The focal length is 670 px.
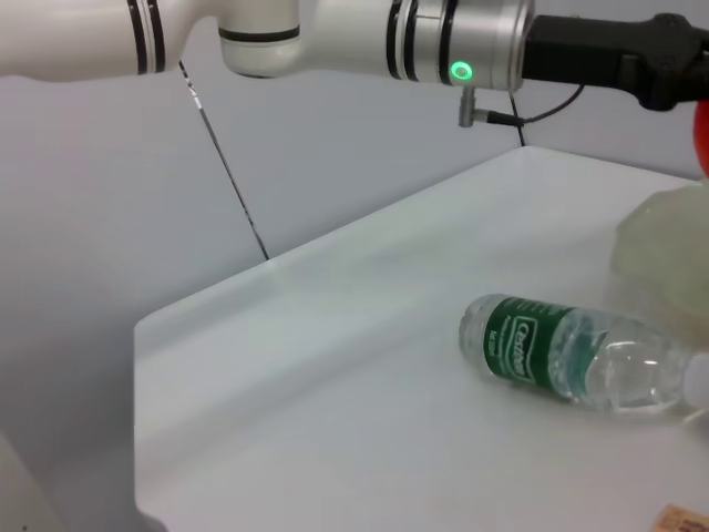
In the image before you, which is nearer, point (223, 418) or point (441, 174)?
point (223, 418)

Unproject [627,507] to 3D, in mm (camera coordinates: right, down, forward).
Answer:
(144, 130, 367)

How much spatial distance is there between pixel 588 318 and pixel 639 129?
40.2 centimetres

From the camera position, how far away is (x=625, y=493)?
0.38 meters

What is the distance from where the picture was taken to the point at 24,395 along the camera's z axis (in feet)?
2.84

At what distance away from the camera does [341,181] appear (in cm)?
92.7

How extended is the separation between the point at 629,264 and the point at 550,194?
298 millimetres

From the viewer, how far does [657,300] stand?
52.4 cm

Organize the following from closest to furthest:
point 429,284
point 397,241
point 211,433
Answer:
point 211,433 → point 429,284 → point 397,241

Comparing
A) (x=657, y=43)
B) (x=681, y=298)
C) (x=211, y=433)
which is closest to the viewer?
(x=657, y=43)

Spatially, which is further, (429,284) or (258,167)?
(258,167)

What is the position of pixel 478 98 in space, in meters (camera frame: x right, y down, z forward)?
(0.163, -0.238, 0.947)

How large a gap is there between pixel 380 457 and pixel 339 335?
7.63 inches

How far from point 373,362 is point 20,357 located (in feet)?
1.68

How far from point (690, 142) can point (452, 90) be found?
34.7 cm

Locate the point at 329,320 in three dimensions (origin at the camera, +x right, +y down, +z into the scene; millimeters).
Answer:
(-33, 55, 685)

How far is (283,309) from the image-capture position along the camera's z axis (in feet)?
2.44

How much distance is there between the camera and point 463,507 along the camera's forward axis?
406 mm

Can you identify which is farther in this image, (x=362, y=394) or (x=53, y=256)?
(x=53, y=256)

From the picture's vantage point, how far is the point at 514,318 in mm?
454

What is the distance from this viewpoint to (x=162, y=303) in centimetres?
88.7

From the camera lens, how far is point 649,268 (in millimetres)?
512

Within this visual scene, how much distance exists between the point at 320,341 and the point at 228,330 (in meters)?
0.14
